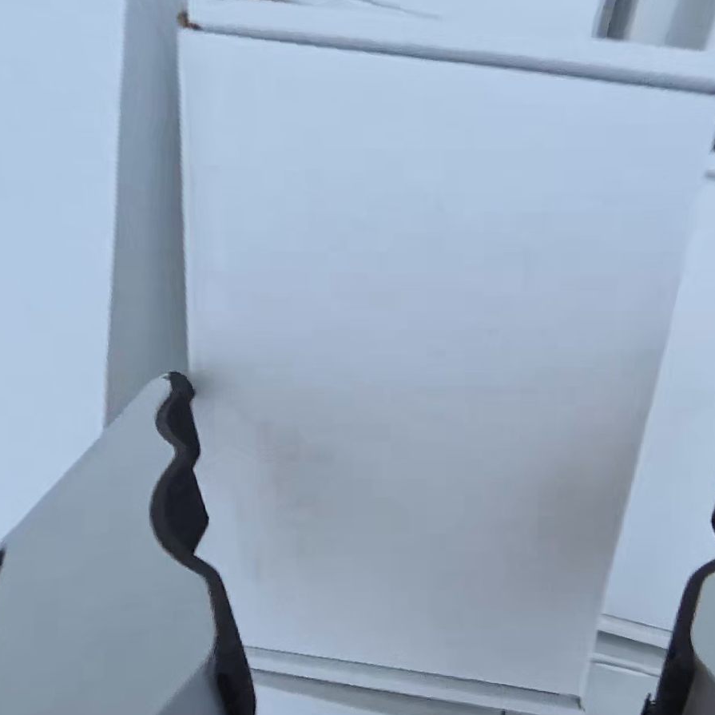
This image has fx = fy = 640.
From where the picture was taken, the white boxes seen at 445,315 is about 129mm away.
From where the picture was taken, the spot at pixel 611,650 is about 204mm away.
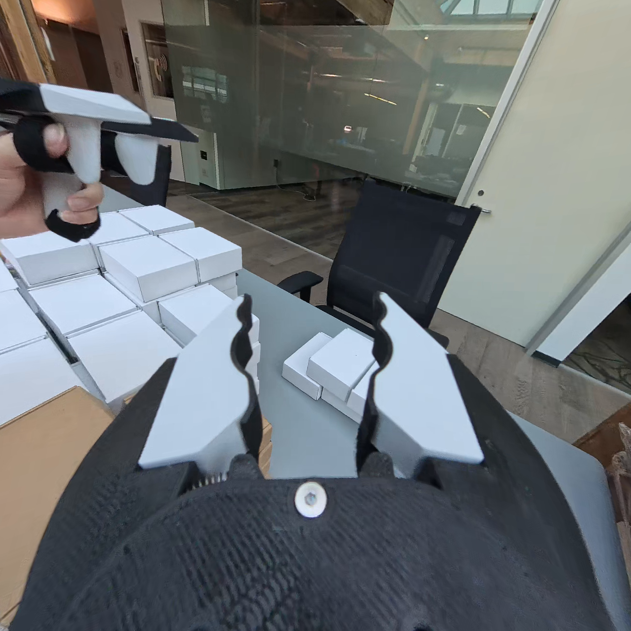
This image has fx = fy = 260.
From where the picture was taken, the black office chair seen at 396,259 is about 1033mm away.
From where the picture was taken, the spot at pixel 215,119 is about 3208mm away.
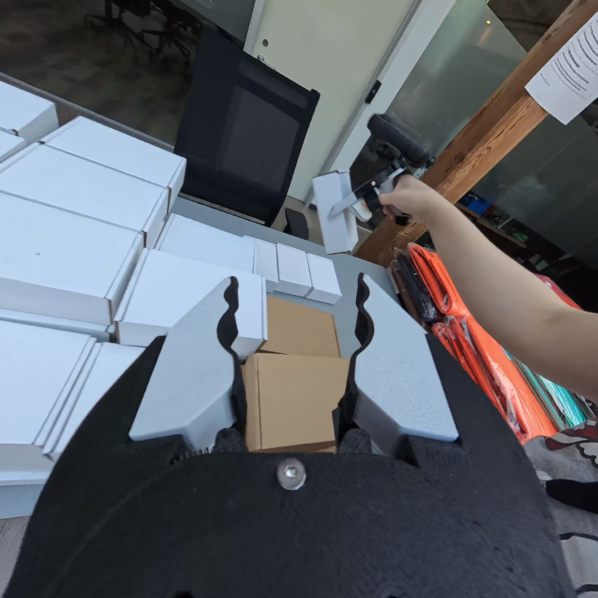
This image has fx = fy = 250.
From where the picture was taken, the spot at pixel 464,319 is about 774mm away.
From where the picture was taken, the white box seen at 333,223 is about 512mm away.
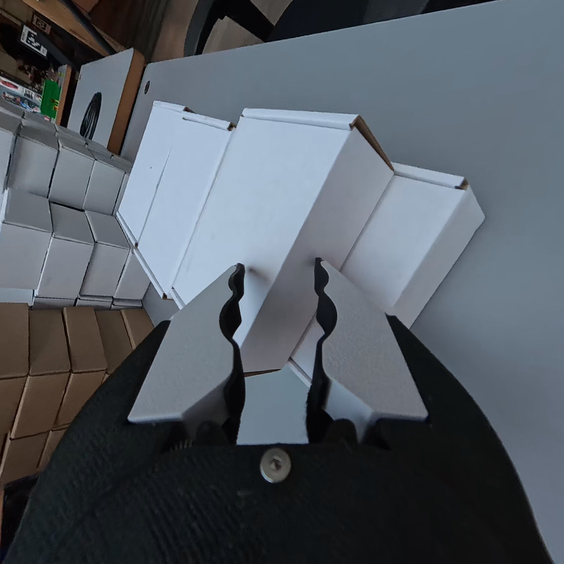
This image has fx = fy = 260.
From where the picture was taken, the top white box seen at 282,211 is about 152mm away.
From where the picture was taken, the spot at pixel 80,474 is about 52mm away.
